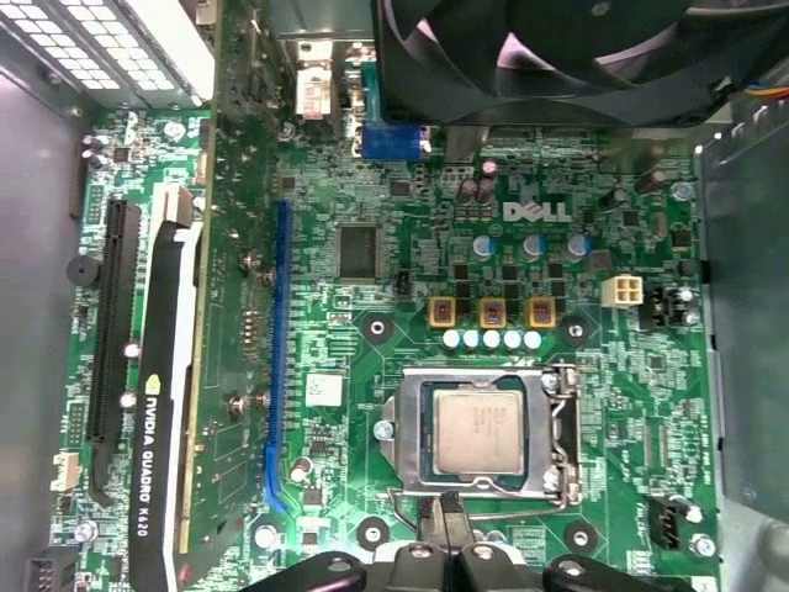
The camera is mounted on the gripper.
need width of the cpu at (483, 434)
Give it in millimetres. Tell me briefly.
Probably around 32 millimetres.

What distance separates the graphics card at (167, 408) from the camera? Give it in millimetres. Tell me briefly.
About 113 millimetres from the camera.

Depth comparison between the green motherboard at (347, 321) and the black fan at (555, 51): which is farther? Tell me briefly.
The green motherboard, by depth.

